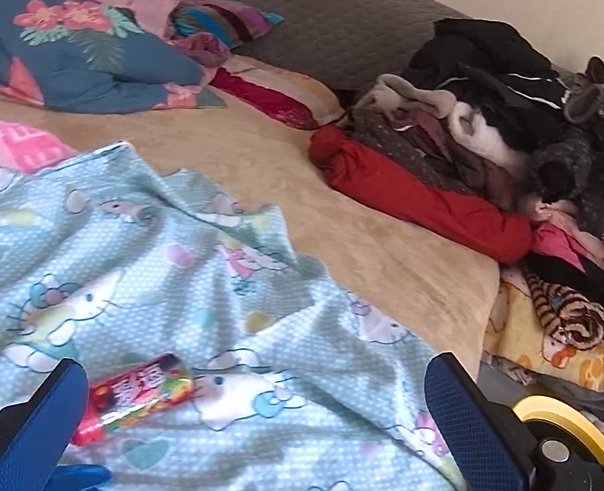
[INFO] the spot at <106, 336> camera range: 0.289 metres
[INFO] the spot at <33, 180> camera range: 0.343 metres
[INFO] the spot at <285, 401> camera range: 0.302 metres
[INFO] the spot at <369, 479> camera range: 0.273 metres
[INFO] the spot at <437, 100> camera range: 0.934 metres
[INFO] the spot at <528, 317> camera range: 0.834 metres
